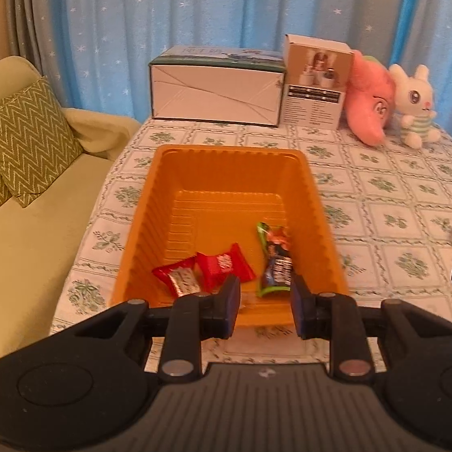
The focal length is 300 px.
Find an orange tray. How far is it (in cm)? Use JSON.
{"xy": [205, 199], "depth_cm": 43.5}
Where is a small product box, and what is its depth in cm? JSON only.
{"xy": [208, 84], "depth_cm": 55.9}
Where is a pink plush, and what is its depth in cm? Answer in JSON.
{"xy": [370, 87], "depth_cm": 60.2}
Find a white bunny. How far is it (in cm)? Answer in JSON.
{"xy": [415, 100], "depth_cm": 57.3}
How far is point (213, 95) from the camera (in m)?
0.575
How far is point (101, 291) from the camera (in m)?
0.298
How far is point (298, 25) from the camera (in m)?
0.769
